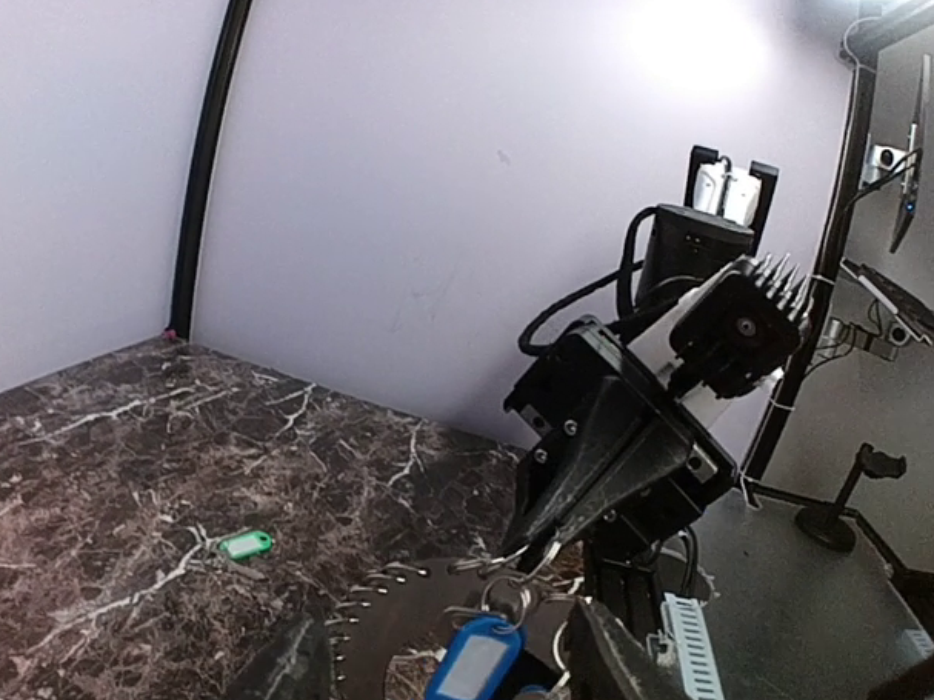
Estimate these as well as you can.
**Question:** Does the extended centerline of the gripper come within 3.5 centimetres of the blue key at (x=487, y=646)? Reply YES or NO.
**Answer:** NO

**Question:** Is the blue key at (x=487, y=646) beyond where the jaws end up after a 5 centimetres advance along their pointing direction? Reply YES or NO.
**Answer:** NO

